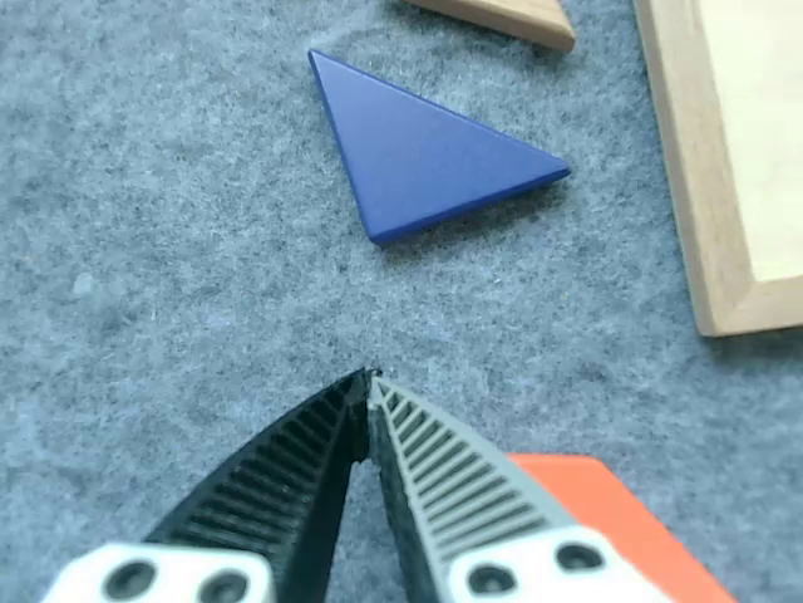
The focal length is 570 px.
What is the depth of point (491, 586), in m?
0.072
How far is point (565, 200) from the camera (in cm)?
12.9
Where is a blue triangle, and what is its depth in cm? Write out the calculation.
Location: (424, 163)
Edges: (381, 244), (441, 107)
Span in the image = sqrt((441 - 381)^2 + (244 - 107)^2) = 150 px
Real span ≈ 3.3 cm
Distance = focal length * real span / span in the image = 570 * 3.3 / 150 = 12.5 cm
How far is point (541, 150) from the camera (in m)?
0.131
